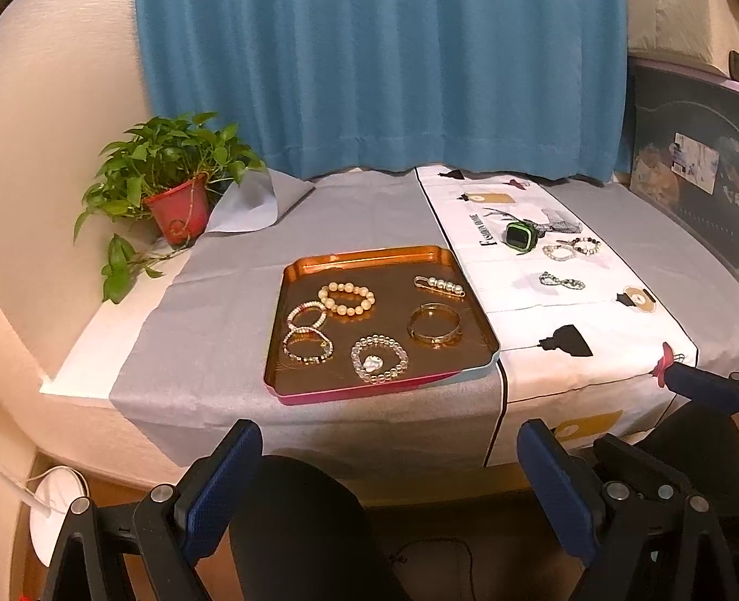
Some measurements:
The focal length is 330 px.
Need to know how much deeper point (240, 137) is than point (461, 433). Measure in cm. 38.4 centimeters
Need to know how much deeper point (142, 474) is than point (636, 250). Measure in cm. 11.1 centimeters
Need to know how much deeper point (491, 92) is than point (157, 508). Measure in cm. 57.7 centimeters
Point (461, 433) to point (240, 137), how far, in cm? 80.9 centimeters
